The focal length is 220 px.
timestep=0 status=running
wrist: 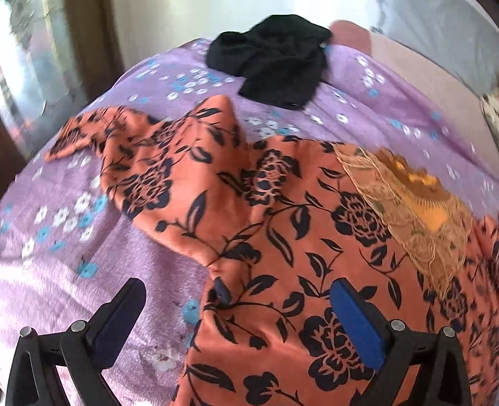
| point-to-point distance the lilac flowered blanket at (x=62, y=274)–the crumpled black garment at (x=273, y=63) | 43.7 centimeters |
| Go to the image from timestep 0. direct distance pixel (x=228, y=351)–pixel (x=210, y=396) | 3.3 centimeters |
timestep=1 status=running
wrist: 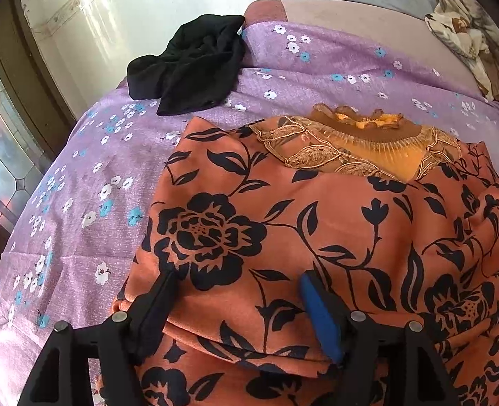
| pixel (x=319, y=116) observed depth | 22.3 centimeters |
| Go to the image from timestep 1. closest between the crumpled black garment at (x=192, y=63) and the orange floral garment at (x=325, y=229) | the orange floral garment |
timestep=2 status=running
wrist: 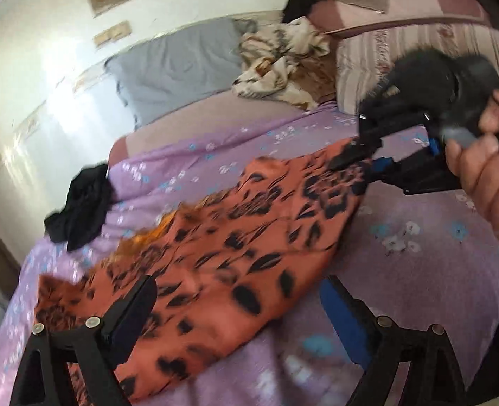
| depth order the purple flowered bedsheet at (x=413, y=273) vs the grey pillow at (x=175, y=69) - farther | the grey pillow |
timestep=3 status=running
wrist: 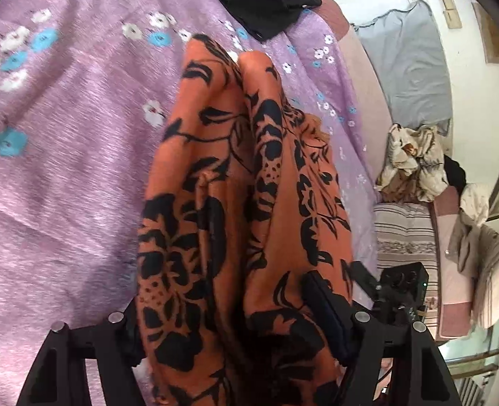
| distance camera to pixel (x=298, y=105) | 33.4 centimeters |
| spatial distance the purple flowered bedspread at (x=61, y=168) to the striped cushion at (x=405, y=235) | 107.3 centimeters |
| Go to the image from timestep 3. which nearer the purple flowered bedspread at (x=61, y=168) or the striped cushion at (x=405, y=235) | the purple flowered bedspread |
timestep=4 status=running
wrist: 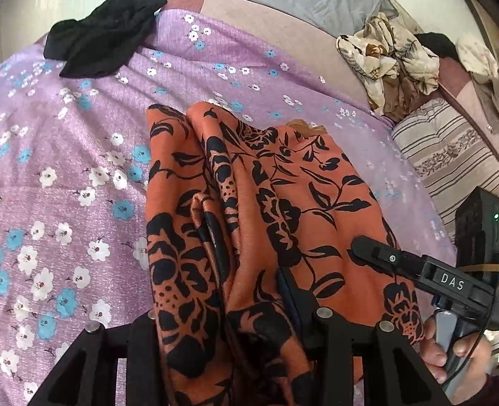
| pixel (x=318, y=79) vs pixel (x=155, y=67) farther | pixel (x=318, y=79) |
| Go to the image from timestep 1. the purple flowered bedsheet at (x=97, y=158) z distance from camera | 29.2 centimeters |
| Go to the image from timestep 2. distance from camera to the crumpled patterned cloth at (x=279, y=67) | 67.6 centimeters |
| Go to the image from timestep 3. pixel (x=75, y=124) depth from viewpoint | 8.0 centimeters |
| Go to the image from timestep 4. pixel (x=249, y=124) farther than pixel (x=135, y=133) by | 9.5 centimeters |
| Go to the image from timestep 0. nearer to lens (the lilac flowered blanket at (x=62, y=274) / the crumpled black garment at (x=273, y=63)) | the lilac flowered blanket |
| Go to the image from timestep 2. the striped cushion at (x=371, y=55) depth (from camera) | 50.8 centimeters |
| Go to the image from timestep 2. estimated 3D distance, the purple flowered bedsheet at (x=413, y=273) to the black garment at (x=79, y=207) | 70.3 centimeters |
